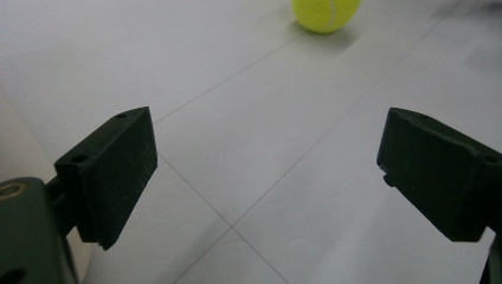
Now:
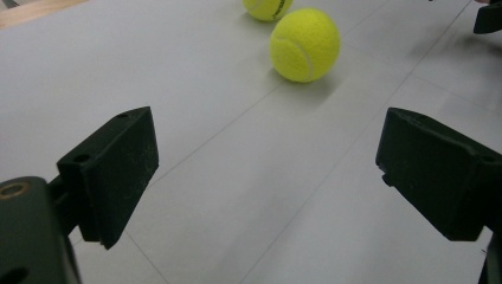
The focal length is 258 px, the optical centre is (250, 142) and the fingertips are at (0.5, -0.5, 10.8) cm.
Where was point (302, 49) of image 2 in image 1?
out of view
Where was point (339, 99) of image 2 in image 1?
[359, 49]
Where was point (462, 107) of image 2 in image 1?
[484, 60]
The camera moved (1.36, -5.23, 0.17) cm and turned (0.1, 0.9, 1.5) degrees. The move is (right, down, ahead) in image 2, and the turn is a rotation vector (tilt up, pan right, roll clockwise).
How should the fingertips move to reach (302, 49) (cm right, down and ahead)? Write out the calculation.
Match in image 1: out of view, so can't triangulate
Depth by eye: about 22.0 cm
Right of the camera = (x - centre x) * depth / focal length = (302 - 250) * 22.0 / 258 = 4.4 cm
Down from the camera = (y - centre y) * depth / focal length = (49 - 142) * 22.0 / 258 = -7.9 cm
Offset = (right, down, depth) - fingertips = (4.4, -7.9, 22.0) - (0.5, -0.5, 10.8) = (3.9, -7.4, 11.2) cm
Between the fingers? no
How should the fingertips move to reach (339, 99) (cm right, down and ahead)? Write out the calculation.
Match in image 1: (359, 49)
Lens distortion: small
Corrected for the turn = (359, 49) rotated by (-0.1, -0.9, -1.5) degrees = (352, 47)
Parallax in y = 47 - 99 = -52 px
Pixels from centre = 47 - 142 = -95 px
Depth = (focal length * move down - pixels from centre * move ahead) / parallax = (258 * (-5.23) - (-95) * 0.17) / (-52) = (-1349.34 - (-16.15)) / (-52) = -1333.19 / (-52) = 25.6 cm
Right of the camera = (x - centre x) * depth / focal length = (339 - 250) * 25.6 / 258 = 8.8 cm
Down from the camera = (y - centre y) * depth / focal length = (99 - 142) * 25.6 / 258 = -4.3 cm
Offset = (right, down, depth) - fingertips = (8.8, -4.3, 25.6) - (0.5, -0.5, 10.8) = (8.3, -3.8, 14.8) cm
Between the fingers? no
